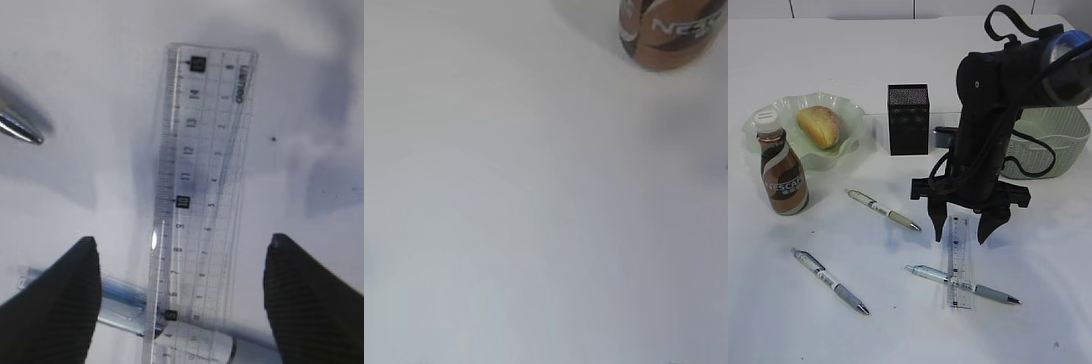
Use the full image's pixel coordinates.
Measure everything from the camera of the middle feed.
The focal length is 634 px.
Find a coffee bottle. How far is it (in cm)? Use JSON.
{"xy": [676, 9], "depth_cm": 31.5}
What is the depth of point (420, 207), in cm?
39.0
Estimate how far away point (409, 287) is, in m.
0.384
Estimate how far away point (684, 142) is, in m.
0.385
